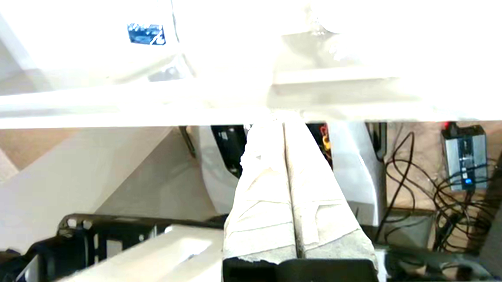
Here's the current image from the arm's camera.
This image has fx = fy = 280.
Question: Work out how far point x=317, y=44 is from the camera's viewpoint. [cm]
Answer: Somewhere near 38.4 cm.

